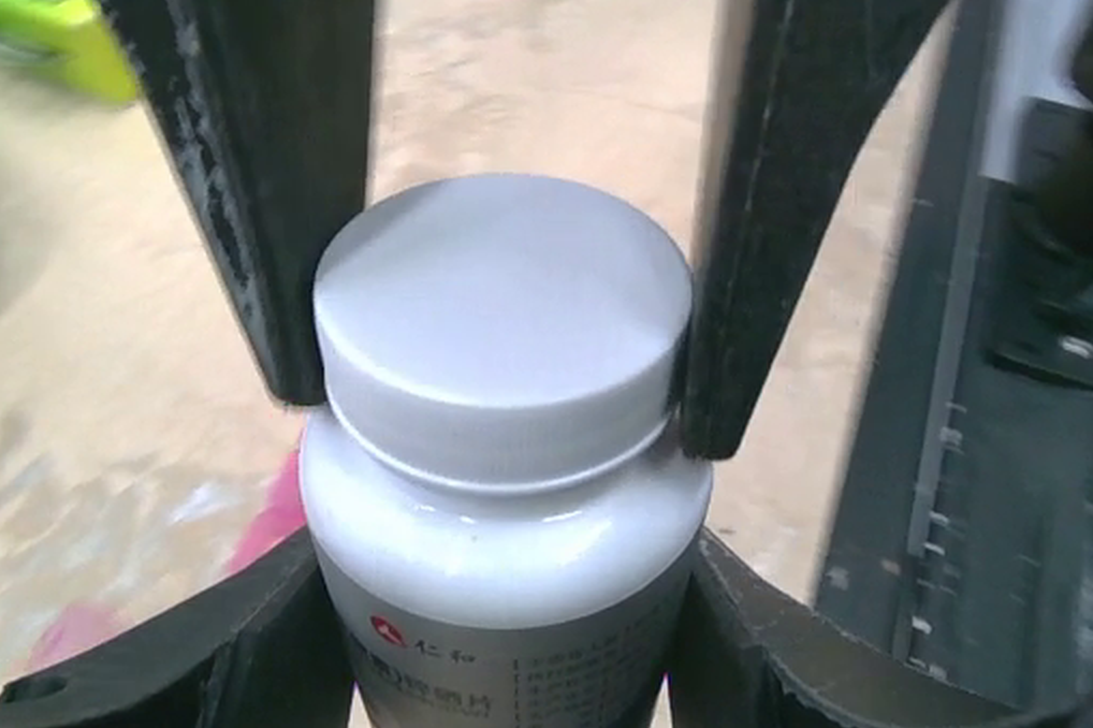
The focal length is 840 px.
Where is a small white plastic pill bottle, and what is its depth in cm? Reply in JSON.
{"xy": [507, 501], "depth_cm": 8.3}
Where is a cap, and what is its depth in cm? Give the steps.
Position in the image: (501, 314)
Opposite edges: (318, 332), (683, 332)
Span in pixels = 683 − 318 = 365 px
True span ≈ 3.5 cm
Distance = focal length × true span ÷ span in pixels = 840 × 3.5 ÷ 365 = 8.1 cm
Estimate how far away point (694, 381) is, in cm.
8.5
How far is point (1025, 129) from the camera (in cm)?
48.0
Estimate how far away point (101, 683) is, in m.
0.076
